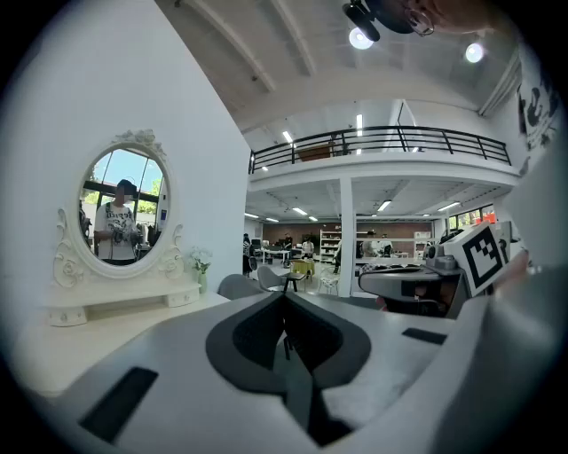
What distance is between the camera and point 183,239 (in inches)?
26.39

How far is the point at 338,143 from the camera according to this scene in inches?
117.70

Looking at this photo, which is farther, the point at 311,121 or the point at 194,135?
the point at 311,121

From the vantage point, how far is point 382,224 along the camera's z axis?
14.959 feet

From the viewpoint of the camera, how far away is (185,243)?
0.686 meters

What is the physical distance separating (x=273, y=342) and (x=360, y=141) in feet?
14.244

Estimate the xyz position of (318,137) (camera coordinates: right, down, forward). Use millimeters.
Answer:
(954, -2460, 3243)

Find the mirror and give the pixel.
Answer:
(120, 208)

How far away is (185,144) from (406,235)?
6546 millimetres

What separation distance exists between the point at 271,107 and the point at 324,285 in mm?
5485

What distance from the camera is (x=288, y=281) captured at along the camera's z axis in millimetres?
1574

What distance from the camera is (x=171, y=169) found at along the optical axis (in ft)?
1.849

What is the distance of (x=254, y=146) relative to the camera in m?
4.689

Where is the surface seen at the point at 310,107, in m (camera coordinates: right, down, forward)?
(0.827, -3.709, 3.314)

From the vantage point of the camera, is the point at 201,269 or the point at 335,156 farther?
the point at 335,156

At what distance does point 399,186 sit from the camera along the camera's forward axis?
8.501 ft

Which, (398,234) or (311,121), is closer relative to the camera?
(311,121)

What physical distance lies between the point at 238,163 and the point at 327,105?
4085 millimetres
